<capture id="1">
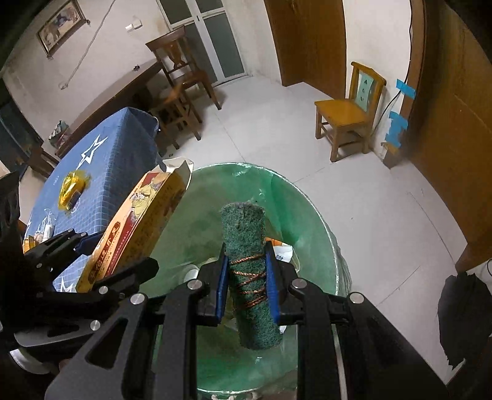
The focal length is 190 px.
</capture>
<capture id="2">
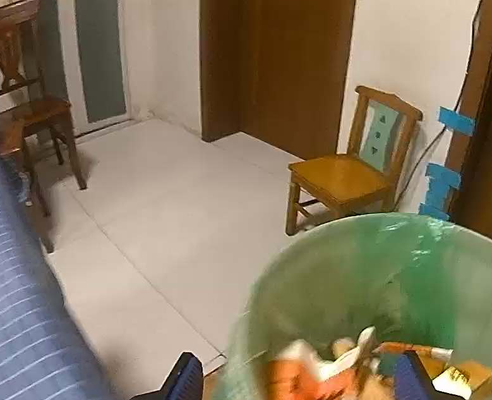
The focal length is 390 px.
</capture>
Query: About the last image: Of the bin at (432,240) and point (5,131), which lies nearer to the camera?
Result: the bin at (432,240)
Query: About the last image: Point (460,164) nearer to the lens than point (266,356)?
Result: no
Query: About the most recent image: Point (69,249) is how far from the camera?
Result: 133.8cm
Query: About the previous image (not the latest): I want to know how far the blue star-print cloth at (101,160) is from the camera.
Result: 31.7cm
